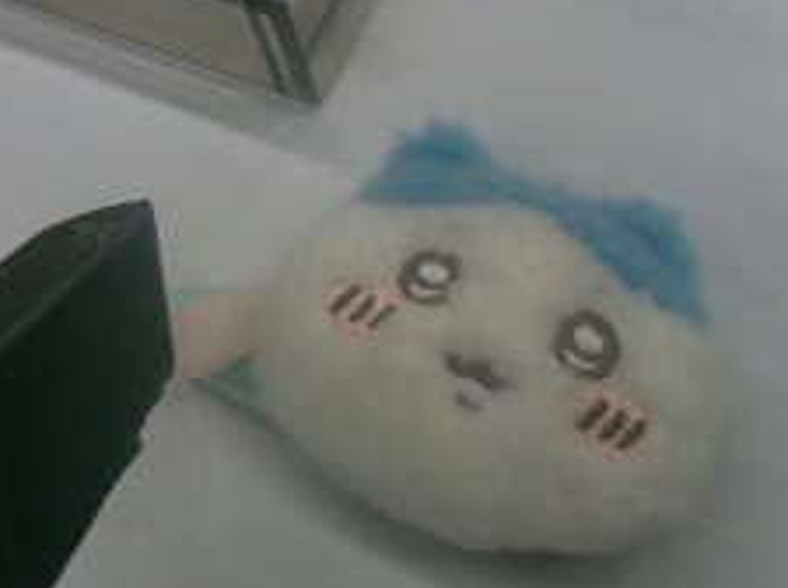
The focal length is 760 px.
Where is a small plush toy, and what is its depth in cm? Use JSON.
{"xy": [495, 358], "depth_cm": 8.8}
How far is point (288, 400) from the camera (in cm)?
9.7
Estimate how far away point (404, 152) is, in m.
0.11
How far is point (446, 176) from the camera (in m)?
0.10
